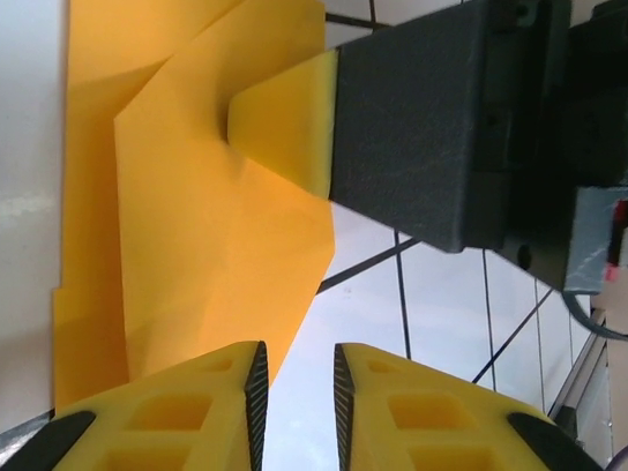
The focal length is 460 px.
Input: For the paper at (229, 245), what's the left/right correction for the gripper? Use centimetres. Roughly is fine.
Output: left 2 cm
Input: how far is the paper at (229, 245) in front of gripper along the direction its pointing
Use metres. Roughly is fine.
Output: 0.05 m
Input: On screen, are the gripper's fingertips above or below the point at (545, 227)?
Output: below
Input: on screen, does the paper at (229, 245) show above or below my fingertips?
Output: above
